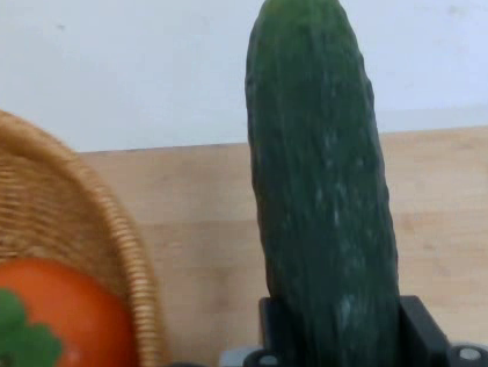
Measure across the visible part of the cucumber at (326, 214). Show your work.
Real size ≈ 3.4 cm
Edges: (259, 224), (389, 205)
Size in pixels = √((389 - 259)² + (224 - 205)²) = 131 px
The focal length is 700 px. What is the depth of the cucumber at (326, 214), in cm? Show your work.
Distance from the camera = focal length · real size / size in pixels = 700 · 3.4 / 131 = 18.2 cm
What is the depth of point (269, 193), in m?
0.186
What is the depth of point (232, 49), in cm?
39.3
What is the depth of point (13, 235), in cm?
36.6
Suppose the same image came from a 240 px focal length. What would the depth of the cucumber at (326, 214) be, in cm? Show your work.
Distance from the camera = focal length · real size / size in pixels = 240 · 3.4 / 131 = 6.2 cm
